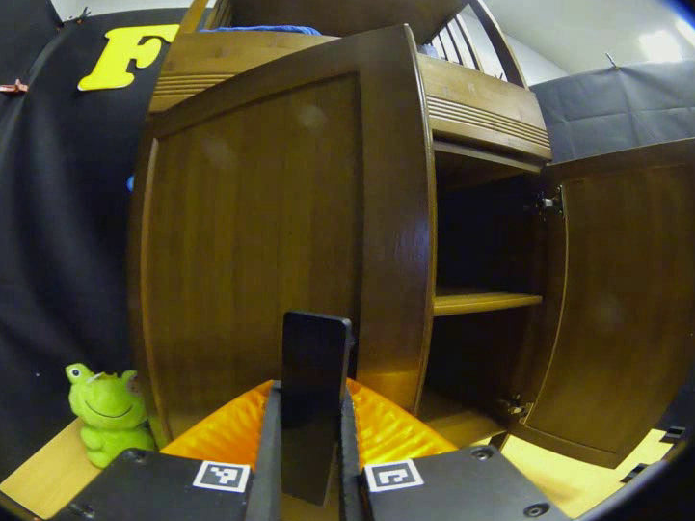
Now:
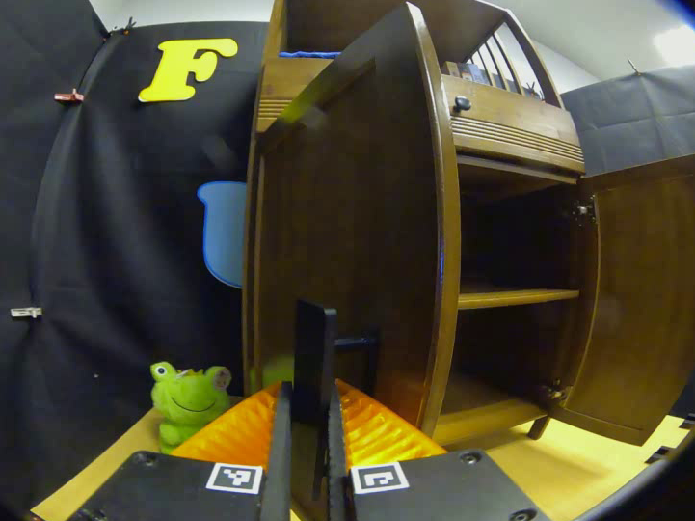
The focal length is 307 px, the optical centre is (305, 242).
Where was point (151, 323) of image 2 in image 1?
[83, 322]
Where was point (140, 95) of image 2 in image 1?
[79, 84]
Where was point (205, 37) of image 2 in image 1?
[154, 23]
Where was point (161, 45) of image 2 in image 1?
[109, 33]
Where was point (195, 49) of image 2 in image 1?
[140, 36]
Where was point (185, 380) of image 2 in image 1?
[98, 384]
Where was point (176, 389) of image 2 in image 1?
[89, 392]
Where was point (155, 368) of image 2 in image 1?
[70, 369]
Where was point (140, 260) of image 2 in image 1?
[70, 256]
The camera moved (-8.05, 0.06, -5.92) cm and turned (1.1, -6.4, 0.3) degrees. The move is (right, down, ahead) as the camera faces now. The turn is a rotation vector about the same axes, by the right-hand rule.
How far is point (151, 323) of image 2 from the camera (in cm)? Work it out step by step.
Same point in image 1: (83, 322)
Lens distortion: too large to triangulate
Depth ≈ 73.4 cm
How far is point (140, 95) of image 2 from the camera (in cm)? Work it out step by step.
Same point in image 1: (79, 84)
Lens distortion: too large to triangulate
Depth ≈ 73.8 cm
